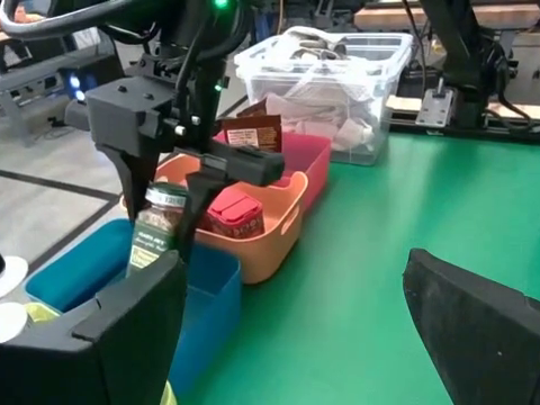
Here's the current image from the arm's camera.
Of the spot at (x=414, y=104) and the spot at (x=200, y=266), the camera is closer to the spot at (x=200, y=266).
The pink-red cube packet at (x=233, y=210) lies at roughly 0.403 m from the camera.
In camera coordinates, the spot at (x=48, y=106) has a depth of 3.838 m.
